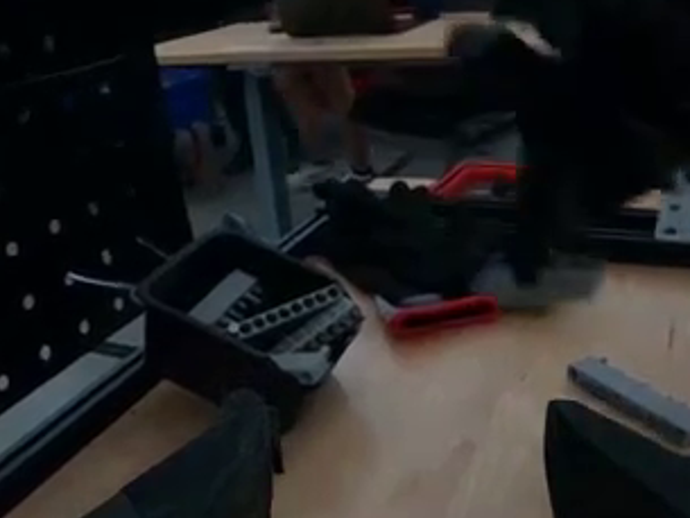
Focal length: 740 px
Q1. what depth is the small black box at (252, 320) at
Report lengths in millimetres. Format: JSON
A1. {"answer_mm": 422}

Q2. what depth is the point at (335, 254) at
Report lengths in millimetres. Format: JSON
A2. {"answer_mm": 632}

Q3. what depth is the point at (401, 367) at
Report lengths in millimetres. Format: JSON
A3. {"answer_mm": 475}

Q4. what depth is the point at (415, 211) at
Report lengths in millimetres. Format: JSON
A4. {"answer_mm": 625}

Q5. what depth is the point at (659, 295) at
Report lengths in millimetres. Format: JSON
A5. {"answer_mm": 532}

